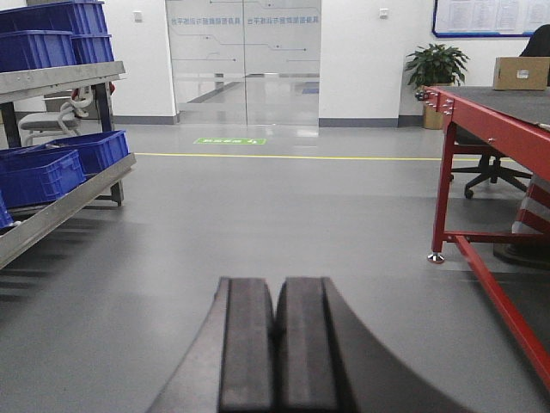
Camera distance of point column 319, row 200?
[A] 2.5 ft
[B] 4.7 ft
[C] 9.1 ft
C
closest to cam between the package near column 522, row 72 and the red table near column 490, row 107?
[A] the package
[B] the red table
B
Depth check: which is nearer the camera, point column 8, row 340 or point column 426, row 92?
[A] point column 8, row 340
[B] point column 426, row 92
A
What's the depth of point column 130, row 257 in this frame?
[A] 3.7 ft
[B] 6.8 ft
B
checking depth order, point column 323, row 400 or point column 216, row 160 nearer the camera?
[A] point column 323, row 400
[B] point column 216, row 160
A
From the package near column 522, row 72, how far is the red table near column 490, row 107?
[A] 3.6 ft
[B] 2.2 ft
B
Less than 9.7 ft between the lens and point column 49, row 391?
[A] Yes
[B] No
A
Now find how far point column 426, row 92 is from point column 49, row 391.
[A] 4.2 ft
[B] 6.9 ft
B
